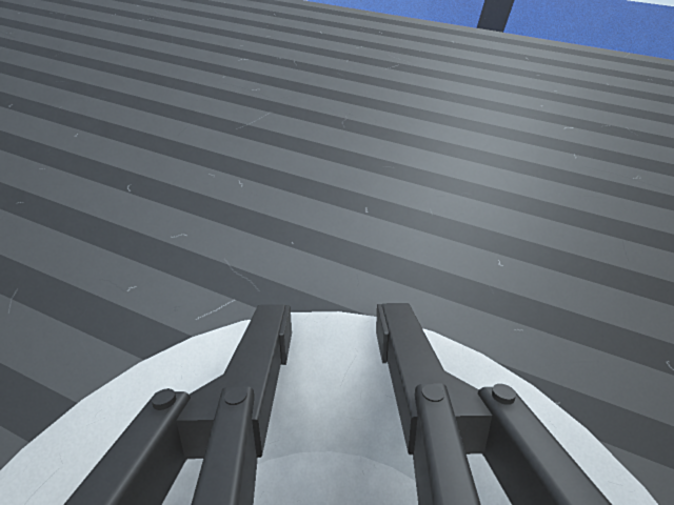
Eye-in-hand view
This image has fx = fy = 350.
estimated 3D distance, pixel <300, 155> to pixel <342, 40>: 0.195 metres
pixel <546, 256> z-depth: 0.173 metres
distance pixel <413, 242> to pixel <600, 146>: 0.166 metres
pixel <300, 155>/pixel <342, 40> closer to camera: pixel <300, 155>
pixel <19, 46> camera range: 0.314 metres
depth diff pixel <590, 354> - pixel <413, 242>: -0.036 metres
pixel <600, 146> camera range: 0.237 metres
